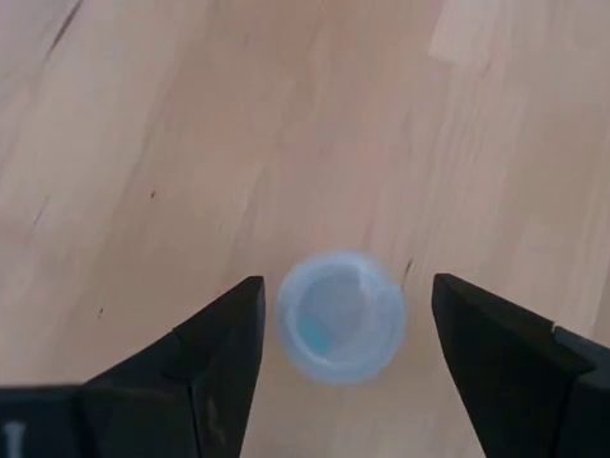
In this image, is the spot at pixel x=234, y=224 over 30 cm away from the camera?
A. Yes
B. No
B.

Is the spot at pixel x=291, y=75 less than 7.6 cm from the camera?
A. No
B. Yes
A.

Kindly provide the distance between the spot at pixel x=291, y=75 and the spot at pixel x=456, y=102.
A. 7 cm
B. 14 cm
A.

If I'm looking through this camera, how far away is the spot at pixel x=498, y=116?
A. 4 cm
B. 17 cm
C. 35 cm
D. 8 cm
B.

Let me know whether the spot at pixel x=486, y=367 is farther from the camera than 4.4 cm.
A. No
B. Yes
B.

Between the spot at pixel x=0, y=157 and the spot at pixel x=498, y=116, what's the distance?
A. 20 cm
B. 72 cm
C. 135 cm
D. 38 cm
A.

